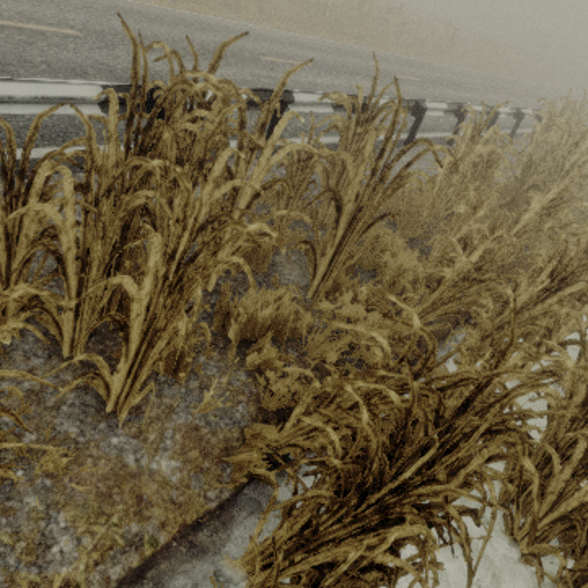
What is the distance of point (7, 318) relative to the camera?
340 cm

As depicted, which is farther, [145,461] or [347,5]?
[347,5]

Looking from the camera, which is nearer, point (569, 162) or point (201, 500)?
point (201, 500)

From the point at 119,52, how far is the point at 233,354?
21.3 ft

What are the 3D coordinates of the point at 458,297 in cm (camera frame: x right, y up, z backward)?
(150, -1, -460)

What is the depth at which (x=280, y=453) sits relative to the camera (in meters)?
3.68

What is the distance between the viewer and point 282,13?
18598 mm

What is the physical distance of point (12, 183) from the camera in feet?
9.44

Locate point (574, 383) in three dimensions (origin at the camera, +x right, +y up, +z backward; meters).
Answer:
(1.80, -0.56, -3.23)

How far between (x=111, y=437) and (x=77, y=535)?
54cm

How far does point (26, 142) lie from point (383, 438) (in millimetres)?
2296

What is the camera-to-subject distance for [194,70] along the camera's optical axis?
11.4 ft

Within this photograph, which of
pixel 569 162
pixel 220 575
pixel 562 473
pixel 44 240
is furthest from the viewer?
pixel 569 162

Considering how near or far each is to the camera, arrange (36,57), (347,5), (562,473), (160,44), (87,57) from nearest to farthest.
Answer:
(562,473), (160,44), (36,57), (87,57), (347,5)

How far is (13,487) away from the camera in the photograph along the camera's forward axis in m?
2.86

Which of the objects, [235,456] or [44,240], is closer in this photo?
[44,240]

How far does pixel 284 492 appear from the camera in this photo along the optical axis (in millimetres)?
3595

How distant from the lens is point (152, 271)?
2.53m

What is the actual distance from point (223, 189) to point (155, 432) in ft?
5.20

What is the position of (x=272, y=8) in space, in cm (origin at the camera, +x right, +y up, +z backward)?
(-79, 1144, -1995)

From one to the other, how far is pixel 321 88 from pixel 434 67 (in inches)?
500

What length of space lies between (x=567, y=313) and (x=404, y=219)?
2.30 meters

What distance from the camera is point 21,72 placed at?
6405 mm
